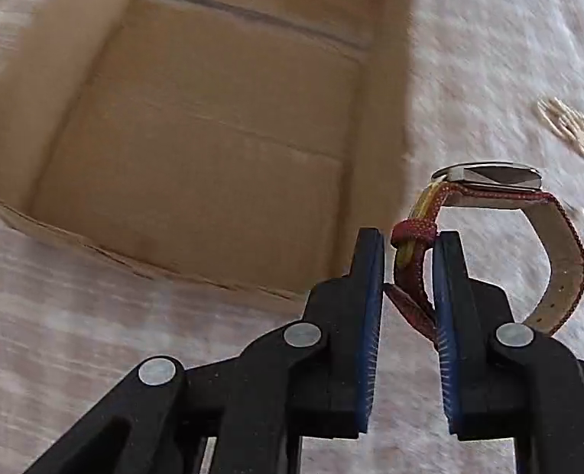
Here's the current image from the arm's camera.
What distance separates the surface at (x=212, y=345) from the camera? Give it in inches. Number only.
8.5

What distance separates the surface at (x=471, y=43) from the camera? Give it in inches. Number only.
12.0

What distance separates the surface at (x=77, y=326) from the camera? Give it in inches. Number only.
8.1

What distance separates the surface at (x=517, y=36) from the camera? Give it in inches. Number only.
12.6

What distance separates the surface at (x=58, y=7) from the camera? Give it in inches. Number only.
7.4

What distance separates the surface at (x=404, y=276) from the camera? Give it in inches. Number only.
4.6

